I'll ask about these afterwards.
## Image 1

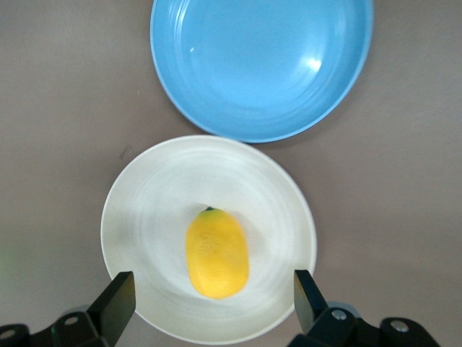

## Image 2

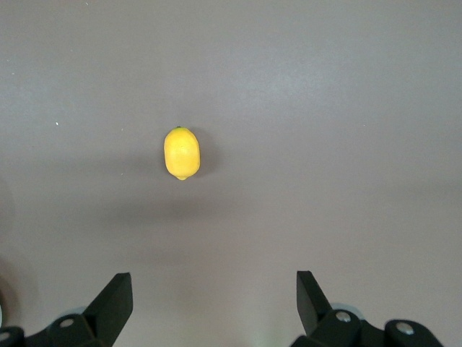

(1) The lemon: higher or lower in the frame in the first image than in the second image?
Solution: lower
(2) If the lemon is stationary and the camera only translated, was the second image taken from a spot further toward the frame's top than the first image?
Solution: no
